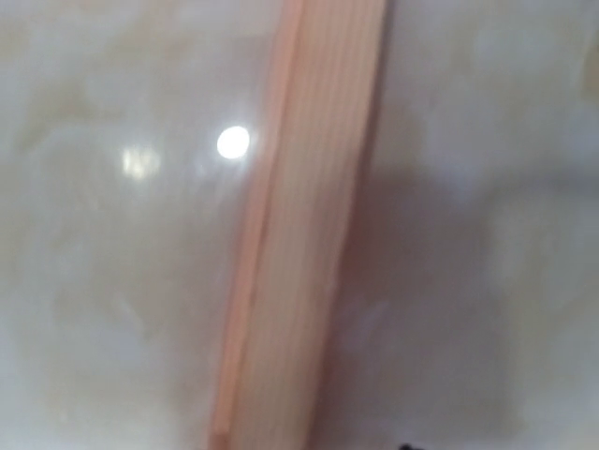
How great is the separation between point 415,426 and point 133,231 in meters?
0.08

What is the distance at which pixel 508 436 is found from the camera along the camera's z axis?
0.11m

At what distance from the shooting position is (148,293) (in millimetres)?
107

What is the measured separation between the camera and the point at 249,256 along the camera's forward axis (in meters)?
0.10

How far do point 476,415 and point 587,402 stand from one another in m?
0.03

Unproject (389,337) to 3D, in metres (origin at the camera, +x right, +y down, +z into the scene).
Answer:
(0.022, 0.026, 0.110)

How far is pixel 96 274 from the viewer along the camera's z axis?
0.11 meters

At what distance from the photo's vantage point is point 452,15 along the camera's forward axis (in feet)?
0.35

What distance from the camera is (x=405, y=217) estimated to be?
0.11 meters

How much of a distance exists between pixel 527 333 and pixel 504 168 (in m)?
0.04

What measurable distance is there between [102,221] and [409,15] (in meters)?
0.09

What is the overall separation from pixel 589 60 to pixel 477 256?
61 millimetres

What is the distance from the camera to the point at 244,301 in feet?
0.35

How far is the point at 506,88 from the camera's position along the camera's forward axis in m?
0.11

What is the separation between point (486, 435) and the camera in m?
0.11

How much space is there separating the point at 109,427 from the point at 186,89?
8.3 centimetres

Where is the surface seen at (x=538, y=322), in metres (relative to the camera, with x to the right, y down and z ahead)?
(0.062, 0.025, 0.113)

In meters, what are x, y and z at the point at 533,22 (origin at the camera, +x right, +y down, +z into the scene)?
(0.061, -0.052, 0.109)
